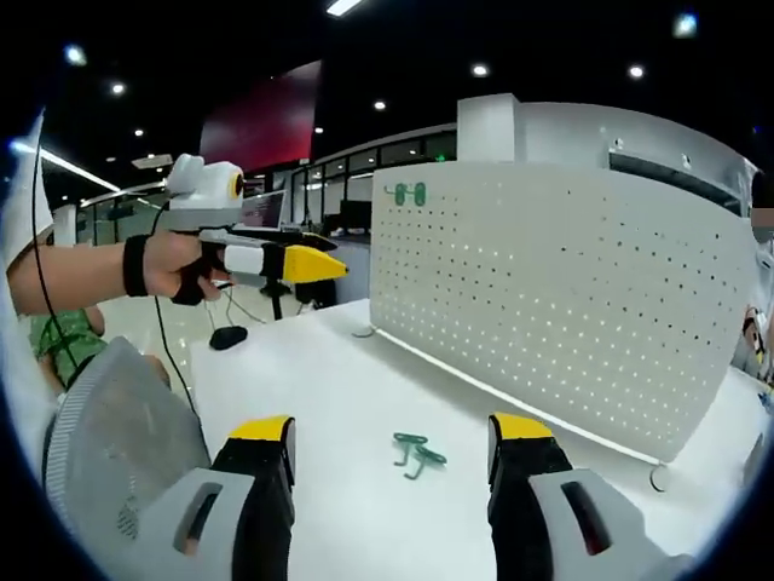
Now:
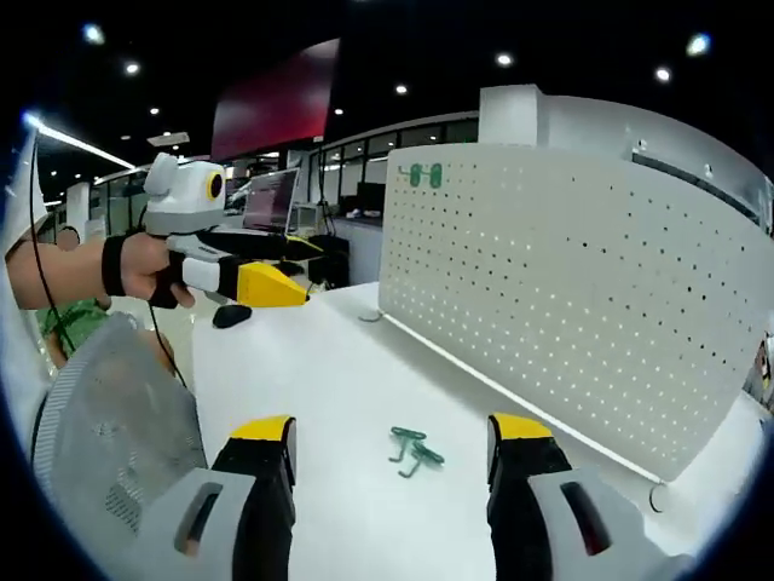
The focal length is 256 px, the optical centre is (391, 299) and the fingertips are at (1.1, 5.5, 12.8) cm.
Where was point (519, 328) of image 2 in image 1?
[507, 333]
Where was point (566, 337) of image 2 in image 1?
[552, 337]
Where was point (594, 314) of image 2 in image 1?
[576, 313]
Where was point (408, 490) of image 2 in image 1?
[410, 492]
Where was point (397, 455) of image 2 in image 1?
[401, 459]
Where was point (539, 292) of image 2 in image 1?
[524, 298]
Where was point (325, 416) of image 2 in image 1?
[325, 425]
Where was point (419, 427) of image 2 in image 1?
[420, 432]
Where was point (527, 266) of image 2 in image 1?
[511, 275]
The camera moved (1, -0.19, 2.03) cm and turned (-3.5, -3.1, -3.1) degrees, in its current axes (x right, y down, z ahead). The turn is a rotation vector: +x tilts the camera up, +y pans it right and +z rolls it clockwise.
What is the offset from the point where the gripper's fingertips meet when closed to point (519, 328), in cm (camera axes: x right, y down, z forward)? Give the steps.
Match in image 1: (507, 333)
Lens distortion: small
Without the rotation = (507, 333) rotated by (3.5, 3.1, 3.1) degrees = (522, 325)
Parallax in x = 522 - 519 = 3 px, too small to triangulate
Depth ≈ 33.3 cm
Right of the camera ≈ 18.4 cm
Down from the camera ≈ 4.2 cm
From the fingertips = (right, down, depth) - fingertips = (18.4, 4.2, 33.3) - (1.1, 5.5, 12.8) = (17.3, -1.3, 20.5) cm
If I closed now, would that point be between the fingertips? no
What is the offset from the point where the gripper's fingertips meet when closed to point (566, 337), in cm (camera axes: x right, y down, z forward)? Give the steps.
Match in image 1: (552, 337)
Lens distortion: too large to triangulate
Depth ≈ 27.5 cm
Right of the camera ≈ 22.9 cm
Down from the camera ≈ 5.0 cm
From the fingertips = (right, down, depth) - fingertips = (22.9, 5.0, 27.5) - (1.1, 5.5, 12.8) = (21.8, -0.5, 14.7) cm
If I closed now, would that point be between the fingertips? no
